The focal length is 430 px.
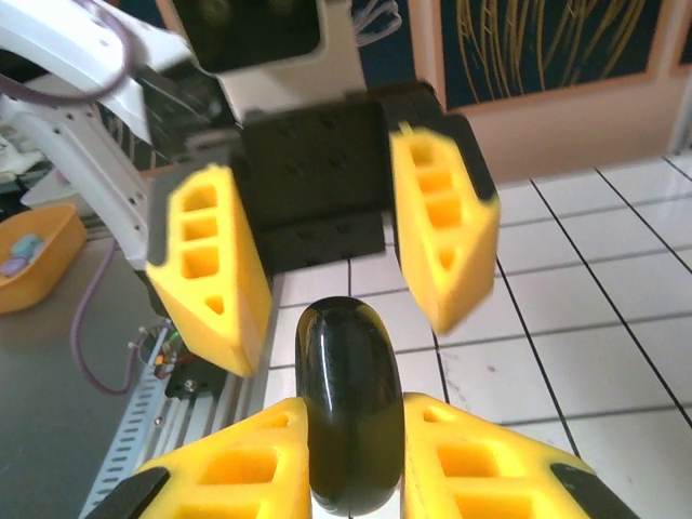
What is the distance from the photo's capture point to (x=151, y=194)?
0.134m

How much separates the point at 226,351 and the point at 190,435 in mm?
413

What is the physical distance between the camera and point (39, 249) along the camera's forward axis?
0.790 m

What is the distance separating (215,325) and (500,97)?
2.295 ft

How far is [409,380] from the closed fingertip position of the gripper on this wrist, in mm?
382

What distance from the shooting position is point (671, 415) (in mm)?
374

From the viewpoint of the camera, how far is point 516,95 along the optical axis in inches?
26.76

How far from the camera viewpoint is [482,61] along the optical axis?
0.649 m

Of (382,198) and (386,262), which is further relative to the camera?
(386,262)

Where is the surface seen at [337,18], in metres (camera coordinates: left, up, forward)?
(0.003, 0.081, 0.140)

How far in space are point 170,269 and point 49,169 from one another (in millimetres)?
1316

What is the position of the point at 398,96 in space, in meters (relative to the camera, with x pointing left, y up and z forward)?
(-0.019, 0.061, 0.155)

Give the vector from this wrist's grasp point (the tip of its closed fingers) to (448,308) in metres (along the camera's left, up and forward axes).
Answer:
(-0.024, 0.023, 0.016)

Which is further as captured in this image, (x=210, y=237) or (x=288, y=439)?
(x=210, y=237)

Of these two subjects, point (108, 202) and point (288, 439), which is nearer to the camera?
point (288, 439)

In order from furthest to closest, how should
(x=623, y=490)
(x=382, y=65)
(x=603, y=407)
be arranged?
(x=382, y=65) > (x=603, y=407) > (x=623, y=490)

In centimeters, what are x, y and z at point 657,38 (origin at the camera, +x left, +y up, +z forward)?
(-46.2, 33.4, 62.7)

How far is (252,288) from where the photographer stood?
0.129 meters

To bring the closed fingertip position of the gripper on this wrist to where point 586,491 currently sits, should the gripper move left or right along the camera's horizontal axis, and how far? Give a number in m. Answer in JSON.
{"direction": "right", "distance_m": 0.029}

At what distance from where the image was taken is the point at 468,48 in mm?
637

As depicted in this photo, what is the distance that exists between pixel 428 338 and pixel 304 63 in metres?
0.393

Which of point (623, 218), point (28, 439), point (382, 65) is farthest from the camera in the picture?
point (382, 65)

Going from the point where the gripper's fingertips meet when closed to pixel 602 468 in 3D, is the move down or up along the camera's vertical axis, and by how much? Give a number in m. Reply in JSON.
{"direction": "down", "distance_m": 0.137}

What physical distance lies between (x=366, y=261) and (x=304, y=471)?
56.1 cm

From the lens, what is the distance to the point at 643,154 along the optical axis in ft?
2.409

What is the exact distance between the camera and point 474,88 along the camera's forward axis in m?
0.674

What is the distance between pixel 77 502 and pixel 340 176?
1.551ft
